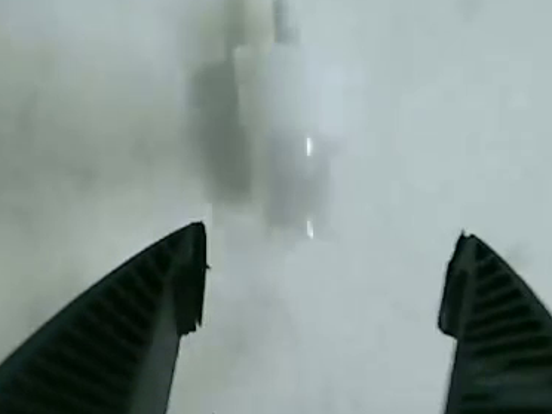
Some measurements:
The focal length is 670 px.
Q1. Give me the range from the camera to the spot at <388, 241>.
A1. 0.170 m.

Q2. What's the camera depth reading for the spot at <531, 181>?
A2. 0.178 m.

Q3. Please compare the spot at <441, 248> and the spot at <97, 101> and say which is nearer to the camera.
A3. The spot at <97, 101>.

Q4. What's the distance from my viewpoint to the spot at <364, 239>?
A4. 0.168 m.

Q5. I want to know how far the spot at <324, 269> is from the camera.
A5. 0.166 m.

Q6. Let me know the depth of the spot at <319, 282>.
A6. 0.167 m.

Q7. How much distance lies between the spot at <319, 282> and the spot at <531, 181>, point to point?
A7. 0.063 m.

